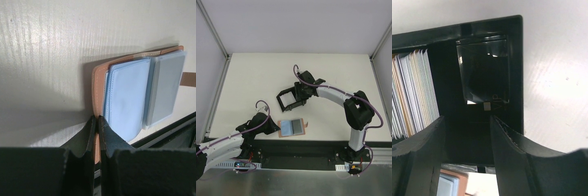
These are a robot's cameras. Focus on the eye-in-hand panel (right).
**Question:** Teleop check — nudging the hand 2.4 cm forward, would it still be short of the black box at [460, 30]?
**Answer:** Yep.

